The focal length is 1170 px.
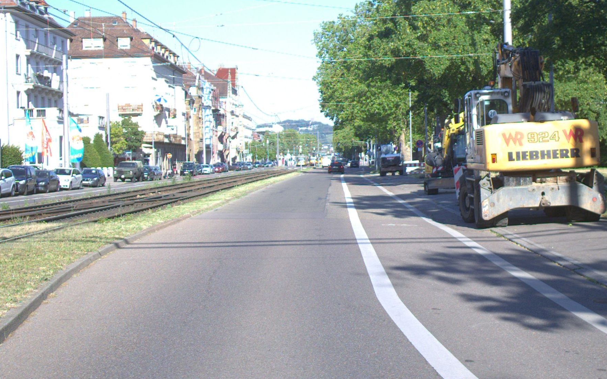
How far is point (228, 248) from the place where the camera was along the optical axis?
2126 centimetres

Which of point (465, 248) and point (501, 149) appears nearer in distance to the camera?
point (465, 248)

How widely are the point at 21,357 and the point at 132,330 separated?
6.08 ft

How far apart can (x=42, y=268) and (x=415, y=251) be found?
711 centimetres

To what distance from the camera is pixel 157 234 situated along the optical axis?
25.2m

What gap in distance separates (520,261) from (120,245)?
23.2ft

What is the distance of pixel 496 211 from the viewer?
26.0 m

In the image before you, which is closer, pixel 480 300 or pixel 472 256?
pixel 480 300

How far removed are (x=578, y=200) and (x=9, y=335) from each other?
58.8 feet

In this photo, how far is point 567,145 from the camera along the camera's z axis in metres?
25.3

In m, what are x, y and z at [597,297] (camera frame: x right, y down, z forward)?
(3.51, 1.29, 13.96)

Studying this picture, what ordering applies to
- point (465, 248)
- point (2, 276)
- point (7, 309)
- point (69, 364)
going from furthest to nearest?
1. point (465, 248)
2. point (2, 276)
3. point (7, 309)
4. point (69, 364)

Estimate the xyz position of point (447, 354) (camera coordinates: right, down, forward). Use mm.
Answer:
(1185, 1355, 9637)

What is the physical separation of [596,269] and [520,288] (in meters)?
2.73

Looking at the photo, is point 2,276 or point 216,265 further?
point 216,265

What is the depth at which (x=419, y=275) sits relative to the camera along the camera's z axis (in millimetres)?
16565

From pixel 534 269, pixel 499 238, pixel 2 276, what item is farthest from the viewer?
pixel 499 238

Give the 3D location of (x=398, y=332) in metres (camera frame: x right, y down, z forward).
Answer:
(0.88, 1.32, 10.86)

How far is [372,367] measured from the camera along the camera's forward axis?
906 centimetres

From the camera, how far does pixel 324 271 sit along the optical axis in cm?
1695

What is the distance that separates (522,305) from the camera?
517 inches

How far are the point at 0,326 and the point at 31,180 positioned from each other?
2429 inches

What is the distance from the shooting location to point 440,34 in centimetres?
5828
